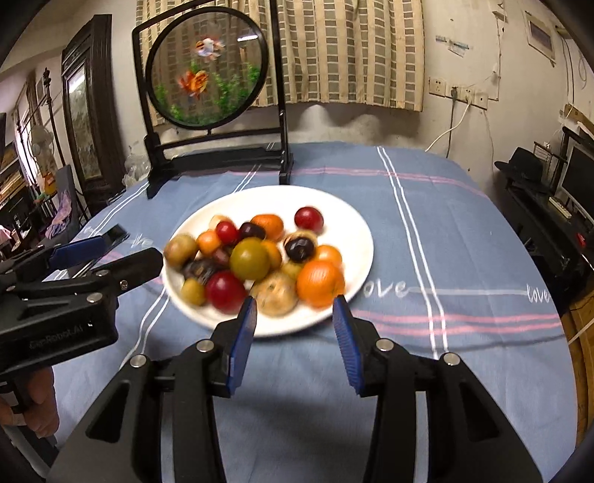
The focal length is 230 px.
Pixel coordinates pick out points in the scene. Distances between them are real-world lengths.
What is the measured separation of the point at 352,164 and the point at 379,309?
357mm

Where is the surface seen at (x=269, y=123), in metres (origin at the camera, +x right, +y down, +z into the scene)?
(-0.132, -0.572, 1.008)

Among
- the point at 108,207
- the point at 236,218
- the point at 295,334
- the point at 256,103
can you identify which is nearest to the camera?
the point at 295,334

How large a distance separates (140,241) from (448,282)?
45.6 centimetres

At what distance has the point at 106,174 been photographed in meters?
1.12

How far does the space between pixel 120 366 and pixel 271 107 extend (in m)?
1.09

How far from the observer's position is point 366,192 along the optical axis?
0.38 meters

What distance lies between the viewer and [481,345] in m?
0.16

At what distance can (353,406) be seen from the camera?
0.15 meters

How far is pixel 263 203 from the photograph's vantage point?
0.36 m

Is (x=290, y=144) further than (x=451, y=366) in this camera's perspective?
Yes

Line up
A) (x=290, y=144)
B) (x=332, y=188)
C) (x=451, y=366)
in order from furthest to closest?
(x=290, y=144) > (x=332, y=188) > (x=451, y=366)

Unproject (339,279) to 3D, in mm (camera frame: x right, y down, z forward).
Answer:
(37, 33, 199)

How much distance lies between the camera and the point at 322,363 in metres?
0.18

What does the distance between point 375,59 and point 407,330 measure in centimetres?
91.0

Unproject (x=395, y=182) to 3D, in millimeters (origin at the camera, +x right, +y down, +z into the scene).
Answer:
(187, -111, 399)

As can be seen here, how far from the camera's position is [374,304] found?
219 millimetres

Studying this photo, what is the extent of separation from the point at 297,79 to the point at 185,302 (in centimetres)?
98.5

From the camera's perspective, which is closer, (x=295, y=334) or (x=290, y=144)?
(x=295, y=334)

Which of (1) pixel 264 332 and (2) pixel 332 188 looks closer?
(1) pixel 264 332

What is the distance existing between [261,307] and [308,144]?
1.757 feet

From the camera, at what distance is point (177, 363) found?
64 millimetres

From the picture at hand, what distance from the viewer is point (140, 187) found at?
0.51 meters
